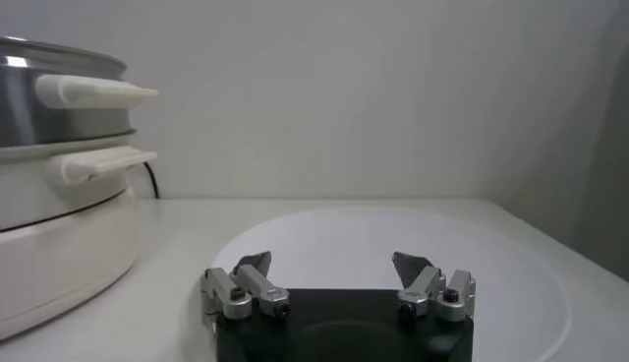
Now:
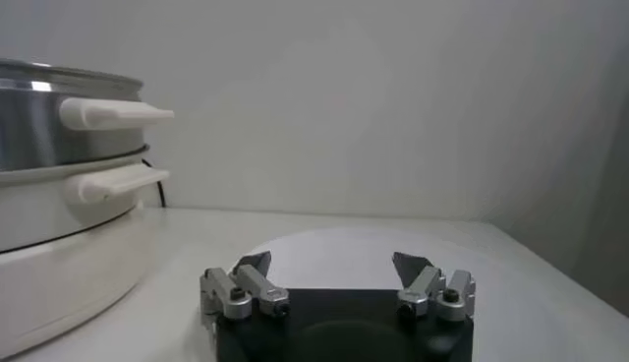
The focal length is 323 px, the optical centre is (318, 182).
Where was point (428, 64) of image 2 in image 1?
[418, 41]
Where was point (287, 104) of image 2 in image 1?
[277, 88]
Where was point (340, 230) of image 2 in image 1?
[335, 210]
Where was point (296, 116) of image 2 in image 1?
[287, 100]
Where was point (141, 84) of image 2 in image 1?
[123, 65]
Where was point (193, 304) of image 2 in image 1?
[187, 286]
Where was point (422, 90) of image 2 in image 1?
[413, 67]
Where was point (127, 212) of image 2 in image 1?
[115, 196]
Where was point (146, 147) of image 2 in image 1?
[133, 130]
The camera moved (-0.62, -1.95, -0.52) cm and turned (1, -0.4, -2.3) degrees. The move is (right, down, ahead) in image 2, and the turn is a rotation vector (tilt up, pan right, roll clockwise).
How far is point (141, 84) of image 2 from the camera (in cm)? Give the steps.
Match in image 1: (123, 65)
Lens distortion: small
Without the rotation = (123, 65) rotated by (-1, 0.4, 2.3) degrees = (132, 64)
Shift in y = 64 - 84 = -20 px
Pixels from centre = 64 - 182 = -118 px
Depth = (focal length · move down - pixels from centre · move ahead) / shift = (323 · (-1.95) - (-118) · (-0.52)) / (-20) = (-629.85 - 61.36) / (-20) = -691.21 / (-20) = 34.6 cm
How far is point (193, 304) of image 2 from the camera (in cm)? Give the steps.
Match in image 1: (187, 286)
Lens distortion: small
Without the rotation = (187, 286) rotated by (-1, 0.4, 2.3) degrees = (185, 287)
Shift in y = 287 - 304 = -17 px
Pixels from centre = 287 - 182 = 105 px
Depth = (focal length · move down - pixels from centre · move ahead) / shift = (323 · (-1.95) - 105 · (-0.52)) / (-17) = (-629.85 - (-54.6)) / (-17) = -575.25 / (-17) = 33.8 cm
